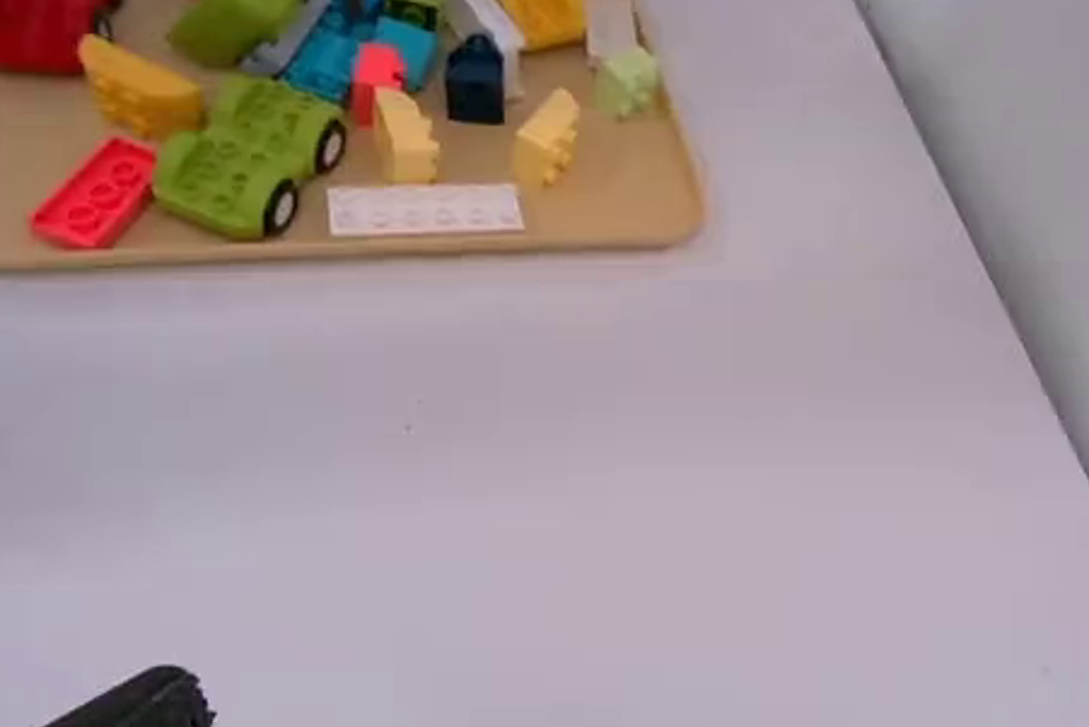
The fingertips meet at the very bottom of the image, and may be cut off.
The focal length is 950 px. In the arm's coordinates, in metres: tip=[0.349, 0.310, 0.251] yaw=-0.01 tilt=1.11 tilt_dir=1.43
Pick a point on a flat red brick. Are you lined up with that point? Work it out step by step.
Flat red brick: pixel (97, 196)
Going straight down, the gripper lands: below the image
Gap right in the image ≈ -0.204 m
Gap up in the image ≈ 0.295 m
Image right, in the arm's axes = (cos(yaw), sin(yaw)) = (cos(-0.01), sin(-0.01)) = (1.000, -0.010)
Image up, in the arm's axes = (-sin(yaw), cos(yaw)) = (0.010, 1.000)
Move = gap right · image right + gap up · image up = -0.204 · (1.000, -0.010) + 0.295 · (0.010, 1.000) = (-0.201, 0.297) m
Goal = tip + move = (0.349, 0.310) + (-0.201, 0.297) = (0.148, 0.607) m
Distance to move = √((-0.201)² + 0.297²) = 0.359 m
Lined up (within 0.02 m)? 0.359 ≥ 0.02, so no
